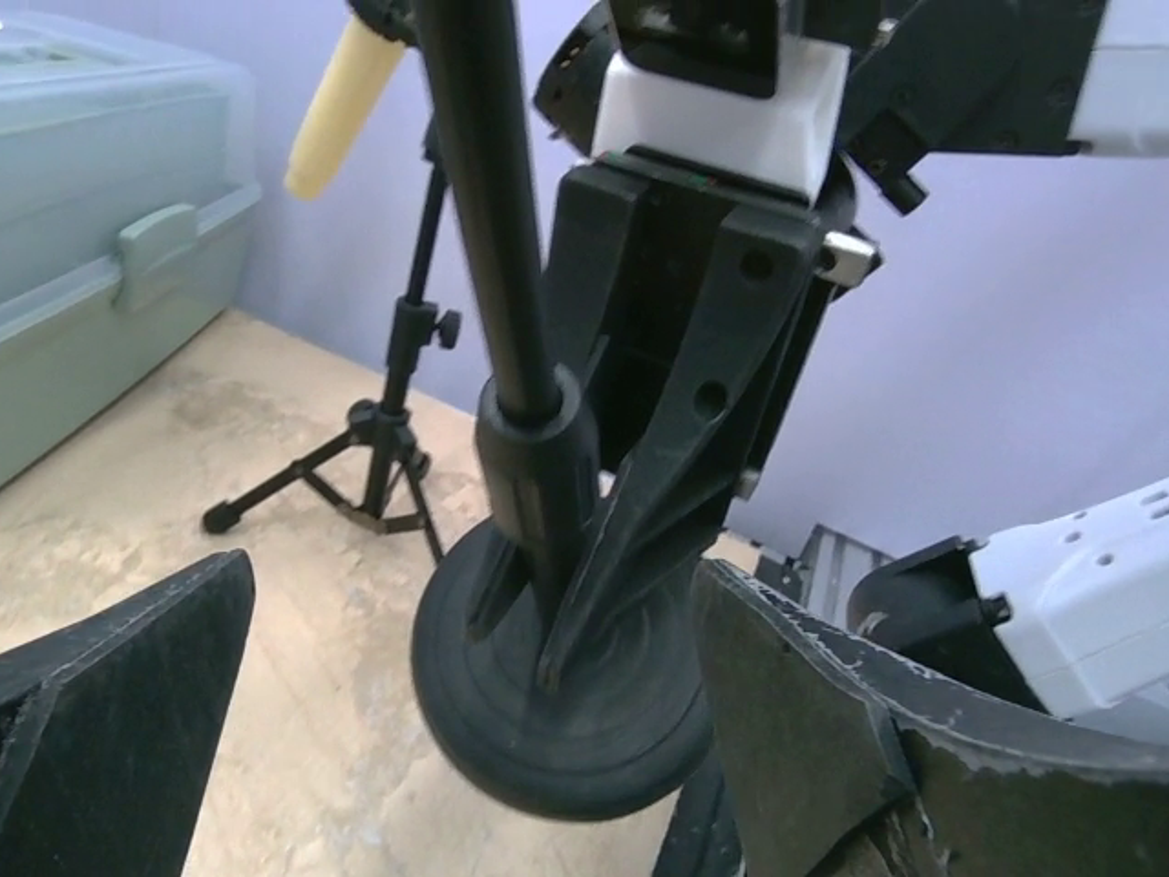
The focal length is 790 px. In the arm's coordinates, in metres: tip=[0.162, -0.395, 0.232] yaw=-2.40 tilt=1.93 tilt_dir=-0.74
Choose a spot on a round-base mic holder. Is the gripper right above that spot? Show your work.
Round-base mic holder: at (576, 753)
Spot straight below the gripper: (469, 572)
Gap right in the image ≈ 0.046 m
Gap up in the image ≈ 0.040 m (measured in the arm's xy plane; from this camera angle, the point appears below the landing spot)
Image right, in the arm's axes = (cos(yaw), sin(yaw)) = (cos(-2.40), sin(-2.40)) = (-0.737, -0.675)
Image up, in the arm's axes = (-sin(yaw), cos(yaw)) = (0.675, -0.737)
Move = gap right × image right + gap up × image up = 0.046 × (-0.737, -0.675) + 0.040 × (0.675, -0.737) = (-0.007, -0.061) m
Target = tip + move = (0.162, -0.395) + (-0.007, -0.061) = (0.155, -0.456) m
Length of the move = √((-0.007)² + (-0.061)²) = 0.061 m
Lined up (within 0.02 m)? 0.061 ≥ 0.02, so no
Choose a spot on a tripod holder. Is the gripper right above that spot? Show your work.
Tripod holder: at (377, 430)
Spot straight below the gripper: (469, 572)
Gap right in the image ≈ -0.043 m
Gap up in the image ≈ 0.286 m
Image right, in the arm's axes = (cos(yaw), sin(yaw)) = (cos(-2.40), sin(-2.40)) = (-0.737, -0.675)
Image up, in the arm's axes = (-sin(yaw), cos(yaw)) = (0.675, -0.737)
Move = gap right × image right + gap up × image up = -0.043 × (-0.737, -0.675) + 0.286 × (0.675, -0.737) = (0.225, -0.182) m
Target = tip + move = (0.162, -0.395) + (0.225, -0.182) = (0.387, -0.577) m
Length of the move = √(0.225² + (-0.182)²) = 0.289 m
Lined up (within 0.02 m)? 0.289 ≥ 0.02, so no
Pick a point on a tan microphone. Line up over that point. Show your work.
Tan microphone: at (366, 55)
Spot straight below the gripper: (469, 572)
Gap right in the image ≈ -0.087 m
Gap up in the image ≈ 0.344 m
Image right, in the arm's axes = (cos(yaw), sin(yaw)) = (cos(-2.40), sin(-2.40)) = (-0.737, -0.675)
Image up, in the arm's axes = (-sin(yaw), cos(yaw)) = (0.675, -0.737)
Move = gap right × image right + gap up × image up = -0.087 × (-0.737, -0.675) + 0.344 × (0.675, -0.737) = (0.296, -0.195) m
Target = tip + move = (0.162, -0.395) + (0.296, -0.195) = (0.458, -0.590) m
Length of the move = √(0.296² + (-0.195)²) = 0.354 m
Lined up before moving (within 0.02 m)? 0.354 ≥ 0.02, so no
